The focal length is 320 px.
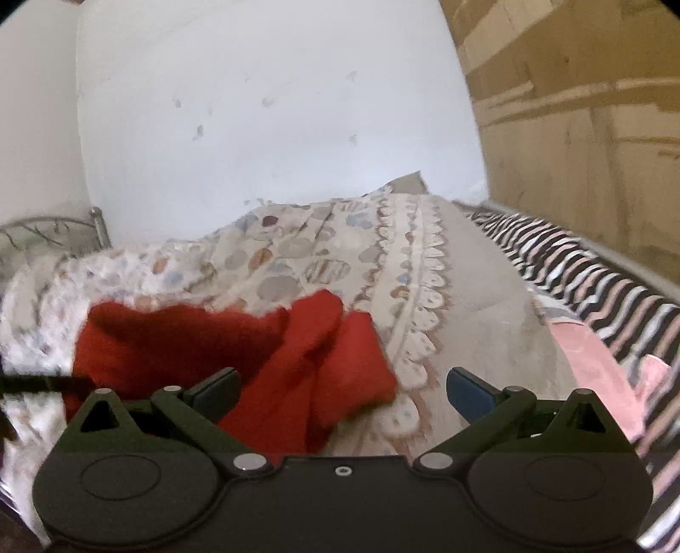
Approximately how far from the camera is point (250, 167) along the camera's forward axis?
1.500 metres

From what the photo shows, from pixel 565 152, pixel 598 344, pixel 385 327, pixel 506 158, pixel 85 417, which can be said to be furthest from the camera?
pixel 506 158

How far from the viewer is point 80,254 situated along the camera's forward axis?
1447 millimetres

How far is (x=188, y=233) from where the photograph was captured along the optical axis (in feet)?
5.427

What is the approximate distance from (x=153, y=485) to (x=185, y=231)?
187.5cm

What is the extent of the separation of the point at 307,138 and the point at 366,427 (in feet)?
4.925

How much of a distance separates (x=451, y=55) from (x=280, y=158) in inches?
40.76

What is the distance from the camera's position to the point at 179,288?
67.2 centimetres

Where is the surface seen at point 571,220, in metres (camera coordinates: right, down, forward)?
(0.677, -0.215, 0.750)

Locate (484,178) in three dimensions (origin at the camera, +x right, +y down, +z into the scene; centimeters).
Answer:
(70.5, -57.7, 141.8)

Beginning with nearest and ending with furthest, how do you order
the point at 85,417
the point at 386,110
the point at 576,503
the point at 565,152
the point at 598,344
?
the point at 576,503 < the point at 85,417 < the point at 598,344 < the point at 565,152 < the point at 386,110

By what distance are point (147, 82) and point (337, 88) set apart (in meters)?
1.180

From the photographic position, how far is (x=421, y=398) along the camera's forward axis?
0.224m

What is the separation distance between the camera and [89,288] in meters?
0.701

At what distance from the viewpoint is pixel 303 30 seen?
1.206 m

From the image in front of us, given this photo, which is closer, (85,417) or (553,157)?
(85,417)

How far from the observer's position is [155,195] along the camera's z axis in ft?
5.182

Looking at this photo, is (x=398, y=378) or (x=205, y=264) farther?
(x=205, y=264)

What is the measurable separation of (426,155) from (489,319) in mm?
1316

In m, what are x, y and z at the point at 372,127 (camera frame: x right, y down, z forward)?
(0.138, -0.796, 1.383)

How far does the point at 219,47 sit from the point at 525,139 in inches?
62.37

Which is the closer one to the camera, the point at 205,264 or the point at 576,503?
the point at 576,503

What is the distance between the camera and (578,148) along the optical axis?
60.6 cm
